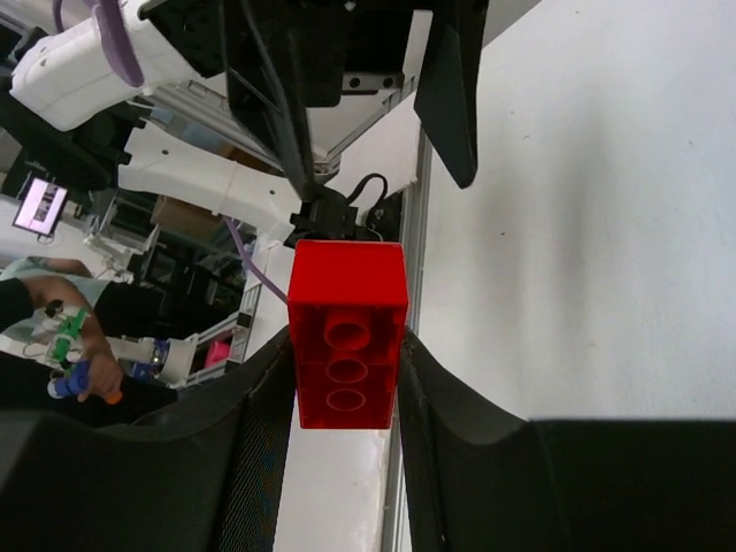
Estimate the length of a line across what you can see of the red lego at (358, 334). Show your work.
Physical span: about 3.0 cm
Edges: (291, 334), (403, 334)
Apparent span = 403 - 291 = 112 px
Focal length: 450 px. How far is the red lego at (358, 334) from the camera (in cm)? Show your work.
Distance = focal length * physical span / apparent span = 450 * 3.0 / 112 = 12.1 cm
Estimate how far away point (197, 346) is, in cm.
117.1
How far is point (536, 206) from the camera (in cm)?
44.7
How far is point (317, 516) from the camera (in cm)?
54.8
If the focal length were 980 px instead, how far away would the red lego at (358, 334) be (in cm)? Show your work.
Distance = focal length * physical span / apparent span = 980 * 3.0 / 112 = 26.2 cm
